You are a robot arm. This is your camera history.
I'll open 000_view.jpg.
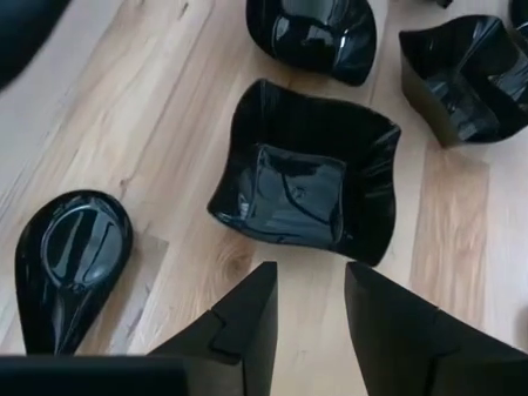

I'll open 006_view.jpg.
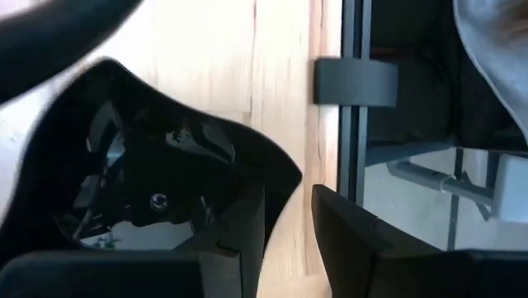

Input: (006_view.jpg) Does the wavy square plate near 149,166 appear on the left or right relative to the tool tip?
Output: left
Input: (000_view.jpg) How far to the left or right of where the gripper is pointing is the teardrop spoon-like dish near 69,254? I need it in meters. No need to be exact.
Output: 0.11 m to the left
